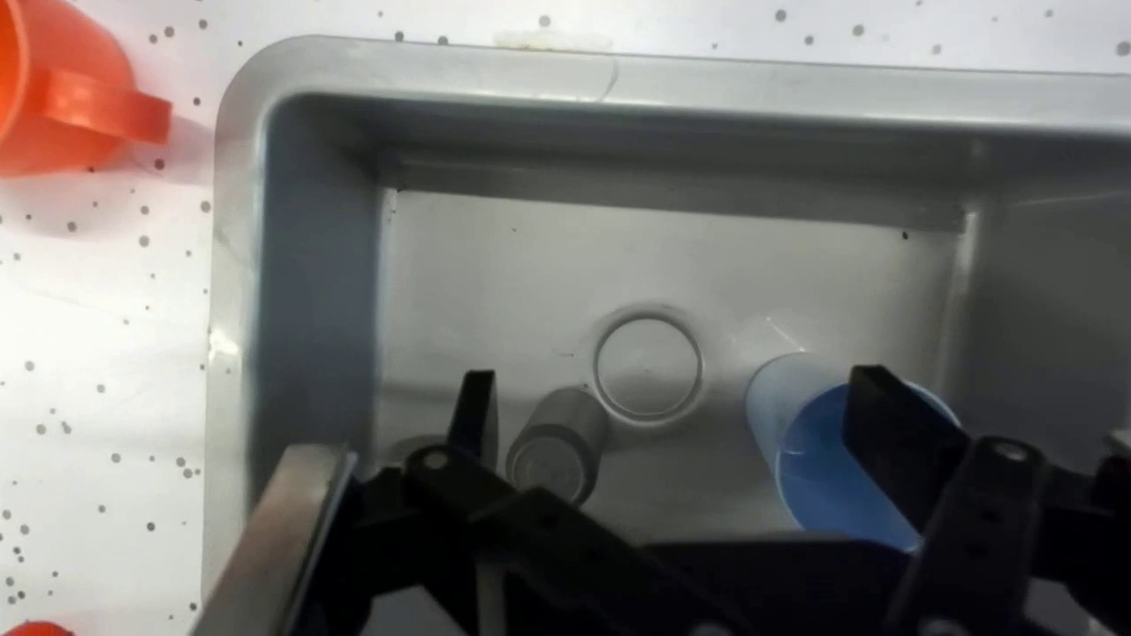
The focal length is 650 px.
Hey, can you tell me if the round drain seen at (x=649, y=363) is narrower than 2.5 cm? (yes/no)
No
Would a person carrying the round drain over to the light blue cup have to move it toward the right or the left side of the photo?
Right
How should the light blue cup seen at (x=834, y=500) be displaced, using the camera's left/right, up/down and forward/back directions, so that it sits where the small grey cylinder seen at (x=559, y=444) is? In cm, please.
Left: 7.6 cm, up: 1.3 cm and forward: 1.1 cm
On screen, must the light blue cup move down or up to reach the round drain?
Up
